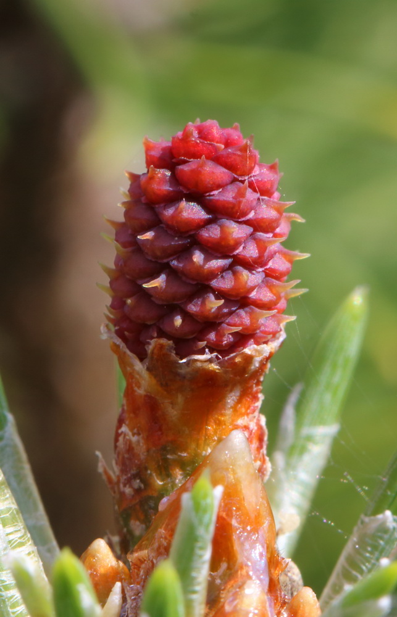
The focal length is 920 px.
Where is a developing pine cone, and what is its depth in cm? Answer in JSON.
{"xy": [202, 247], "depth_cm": 3.1}
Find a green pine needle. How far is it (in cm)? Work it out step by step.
Position in the image: (317, 415)
Edge pixels: (280, 548), (358, 287)
Span in the image = sqrt((358 - 280)**2 + (548 - 287)**2) = 272 px
True span ~ 1.1 cm
Depth = focal length * true span / span in the image = 920 * 1.1 / 272 = 3.7 cm
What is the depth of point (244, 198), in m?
0.03
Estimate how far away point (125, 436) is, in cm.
3.3
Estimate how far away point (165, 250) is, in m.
0.03
